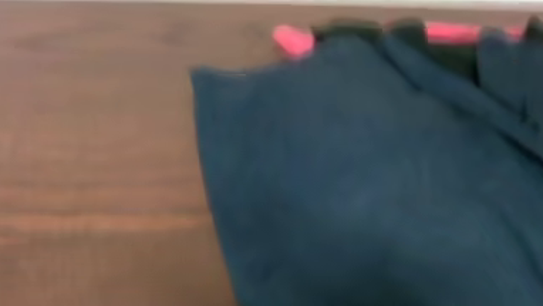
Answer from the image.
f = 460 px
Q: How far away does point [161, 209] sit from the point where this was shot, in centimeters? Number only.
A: 33
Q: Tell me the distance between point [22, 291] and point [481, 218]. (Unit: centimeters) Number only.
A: 31
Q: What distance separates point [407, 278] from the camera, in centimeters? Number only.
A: 29
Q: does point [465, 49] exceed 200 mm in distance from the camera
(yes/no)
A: yes
